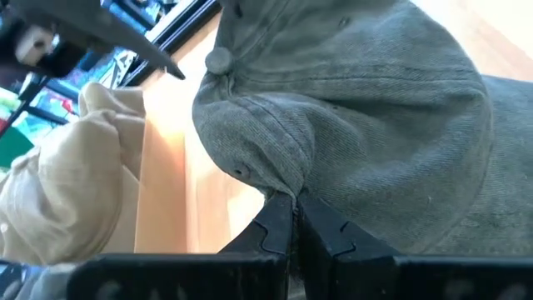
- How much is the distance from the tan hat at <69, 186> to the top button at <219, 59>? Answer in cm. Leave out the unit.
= 22.3
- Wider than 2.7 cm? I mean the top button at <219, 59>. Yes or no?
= no
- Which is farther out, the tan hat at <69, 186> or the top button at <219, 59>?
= tan hat
